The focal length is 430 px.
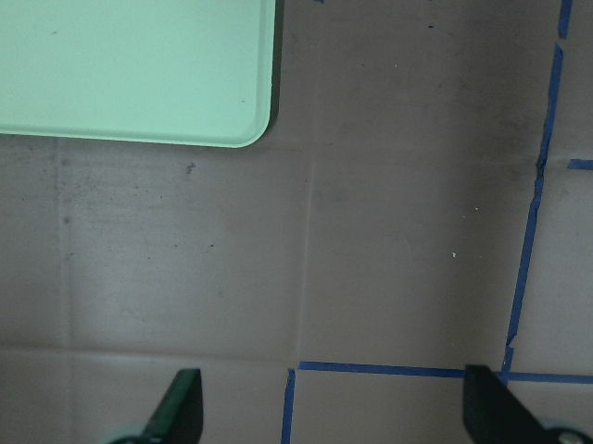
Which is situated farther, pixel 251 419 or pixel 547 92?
pixel 251 419

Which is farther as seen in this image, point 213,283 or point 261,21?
point 213,283

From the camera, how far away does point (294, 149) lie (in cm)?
42.8

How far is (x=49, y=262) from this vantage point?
0.445 m

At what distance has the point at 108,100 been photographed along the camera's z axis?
1.359 feet

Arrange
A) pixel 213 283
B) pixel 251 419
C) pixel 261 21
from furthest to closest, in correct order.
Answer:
pixel 251 419 > pixel 213 283 > pixel 261 21

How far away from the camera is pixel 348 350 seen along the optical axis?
0.469m

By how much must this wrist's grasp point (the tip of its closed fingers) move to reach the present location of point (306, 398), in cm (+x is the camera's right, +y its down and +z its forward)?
(-0.6, 14.1, 31.9)

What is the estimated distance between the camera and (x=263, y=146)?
16.81 inches

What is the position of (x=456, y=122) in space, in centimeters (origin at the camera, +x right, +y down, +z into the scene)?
(15.3, -9.6, 42.6)

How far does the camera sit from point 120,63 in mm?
408

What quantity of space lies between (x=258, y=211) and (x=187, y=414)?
31.8cm

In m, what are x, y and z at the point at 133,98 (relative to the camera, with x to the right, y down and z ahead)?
(-0.163, -0.117, 0.415)

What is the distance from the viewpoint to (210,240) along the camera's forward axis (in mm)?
444

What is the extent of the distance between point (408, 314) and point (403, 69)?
254mm

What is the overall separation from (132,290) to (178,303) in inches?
1.98

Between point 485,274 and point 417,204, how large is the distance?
10.7cm

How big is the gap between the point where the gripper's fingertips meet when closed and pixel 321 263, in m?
0.291

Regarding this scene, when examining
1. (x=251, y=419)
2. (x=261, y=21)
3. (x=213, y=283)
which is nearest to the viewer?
(x=261, y=21)

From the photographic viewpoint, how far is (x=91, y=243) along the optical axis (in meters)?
0.442

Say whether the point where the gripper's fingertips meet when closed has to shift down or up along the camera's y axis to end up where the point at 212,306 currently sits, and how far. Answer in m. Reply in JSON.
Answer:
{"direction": "down", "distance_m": 0.034}

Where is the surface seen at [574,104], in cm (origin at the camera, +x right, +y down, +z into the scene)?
(27.1, -11.4, 42.5)

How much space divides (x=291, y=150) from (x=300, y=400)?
0.912 feet

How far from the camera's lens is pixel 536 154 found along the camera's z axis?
1.421 ft

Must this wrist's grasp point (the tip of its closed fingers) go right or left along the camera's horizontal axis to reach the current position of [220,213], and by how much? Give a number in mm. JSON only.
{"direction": "left", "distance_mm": 95}

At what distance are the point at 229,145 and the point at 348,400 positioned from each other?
0.309 m

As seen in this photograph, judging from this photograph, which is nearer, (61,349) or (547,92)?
(547,92)
